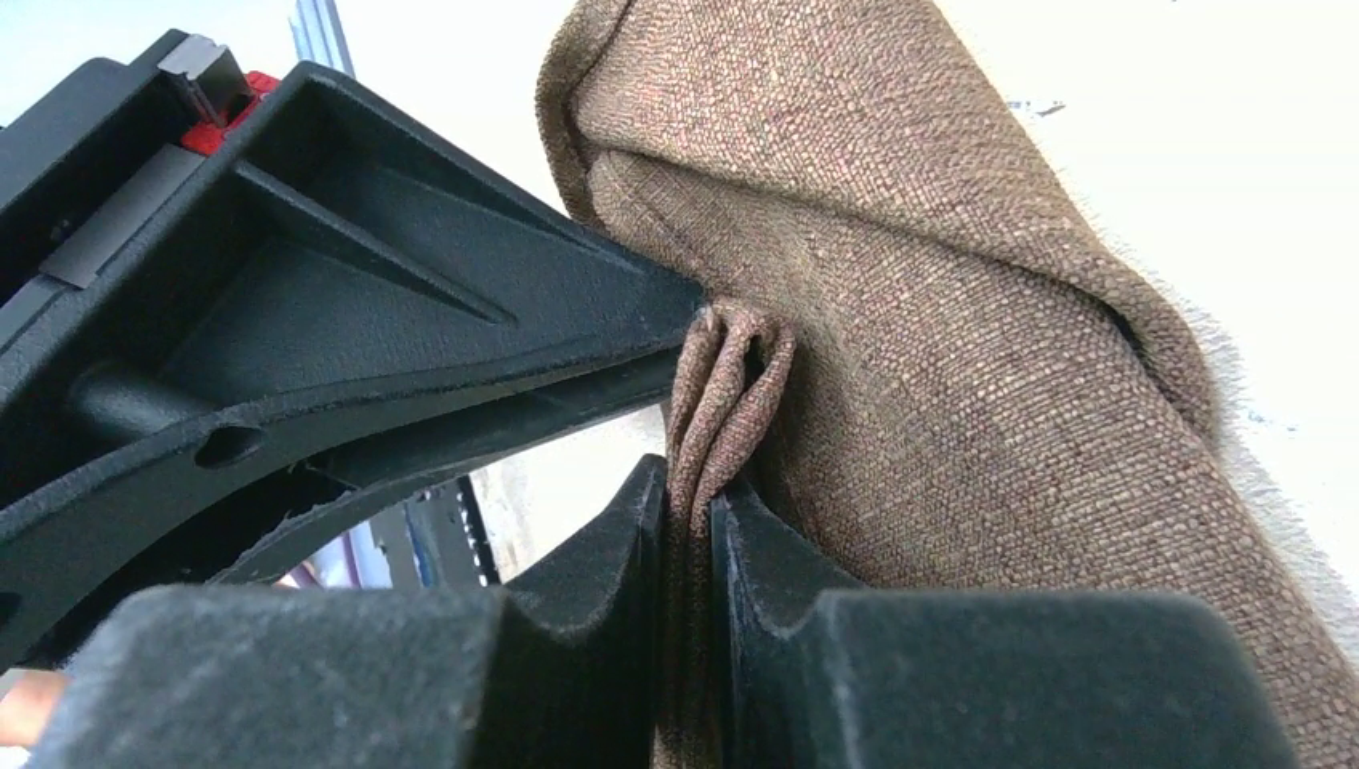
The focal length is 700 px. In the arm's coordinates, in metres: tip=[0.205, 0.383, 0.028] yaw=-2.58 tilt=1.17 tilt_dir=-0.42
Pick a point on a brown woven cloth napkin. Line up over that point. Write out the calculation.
Brown woven cloth napkin: at (786, 140)
Spot straight below the gripper: (685, 467)
Error right in the picture ≈ 0.047 m
Error up in the picture ≈ 0.053 m
Picture right, in the arm's axes = (cos(yaw), sin(yaw)) = (cos(-2.58), sin(-2.58)) = (-0.846, -0.533)
Picture up, in the arm's axes = (-sin(yaw), cos(yaw)) = (0.533, -0.846)
Move = error right × picture right + error up × picture up = 0.047 × (-0.846, -0.533) + 0.053 × (0.533, -0.846) = (-0.012, -0.070) m
Target = tip + move = (0.205, 0.383) + (-0.012, -0.070) = (0.193, 0.313) m
Distance to move = √((-0.012)² + (-0.070)²) = 0.071 m
Lined up before the move (within 0.02 m)? 0.071 ≥ 0.02, so no
